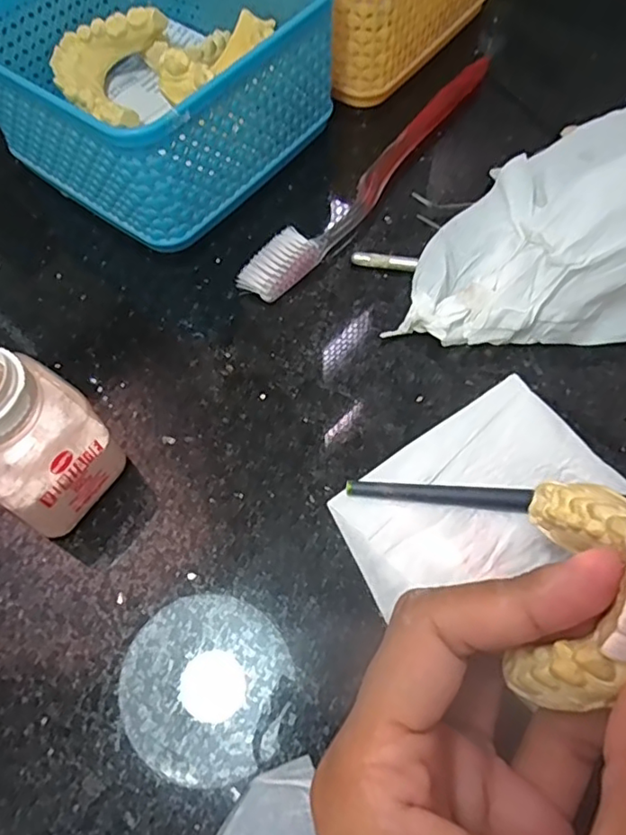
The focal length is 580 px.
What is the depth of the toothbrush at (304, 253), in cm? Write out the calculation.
Edges: (238, 289), (488, 67)
True span across the view ≈ 15.9 cm
Span in pixels = √((488 - 238)² + (289 - 67)²) = 334 px
Depth = focal length × true span / span in pixels = 580 × 15.9 / 334 = 27.6 cm
